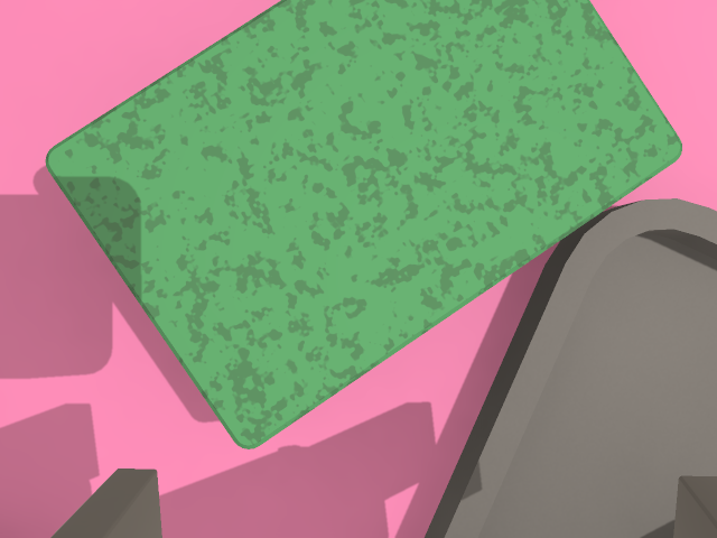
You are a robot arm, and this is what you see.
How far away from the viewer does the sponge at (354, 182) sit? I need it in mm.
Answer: About 135 mm.
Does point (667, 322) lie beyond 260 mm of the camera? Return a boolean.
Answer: False
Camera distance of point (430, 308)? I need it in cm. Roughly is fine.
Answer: Its depth is about 13 cm.
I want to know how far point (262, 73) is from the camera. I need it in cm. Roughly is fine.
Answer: Somewhere near 13 cm.
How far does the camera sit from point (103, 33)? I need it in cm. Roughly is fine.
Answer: It's roughly 17 cm from the lens.
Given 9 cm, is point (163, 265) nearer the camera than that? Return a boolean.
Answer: False
